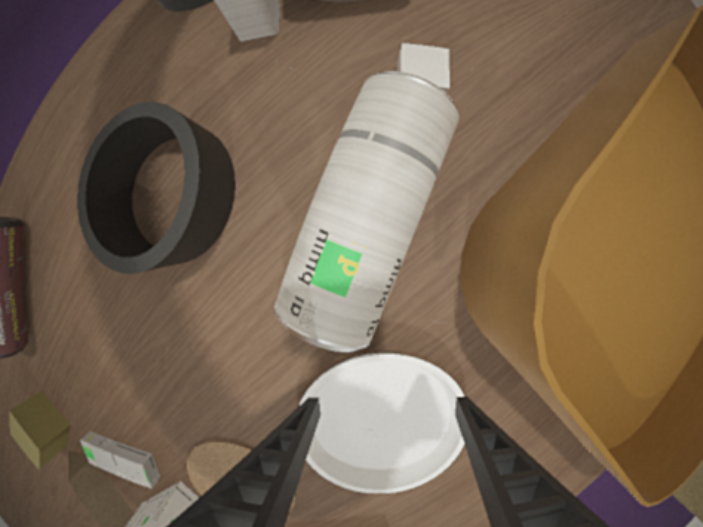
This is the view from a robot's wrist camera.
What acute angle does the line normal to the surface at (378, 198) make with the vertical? 7 deg
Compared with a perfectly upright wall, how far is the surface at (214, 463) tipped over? 90 deg
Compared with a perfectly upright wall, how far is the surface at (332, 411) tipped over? 90 deg
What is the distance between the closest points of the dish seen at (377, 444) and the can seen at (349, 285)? 1.1 cm
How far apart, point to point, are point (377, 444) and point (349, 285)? 13.0 cm
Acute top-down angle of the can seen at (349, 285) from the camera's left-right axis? 69 deg
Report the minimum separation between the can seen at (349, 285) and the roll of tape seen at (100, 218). 5.1 cm
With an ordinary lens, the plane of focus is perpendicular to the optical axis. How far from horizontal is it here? 6 deg
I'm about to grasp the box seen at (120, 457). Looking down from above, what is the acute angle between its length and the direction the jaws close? 4 deg
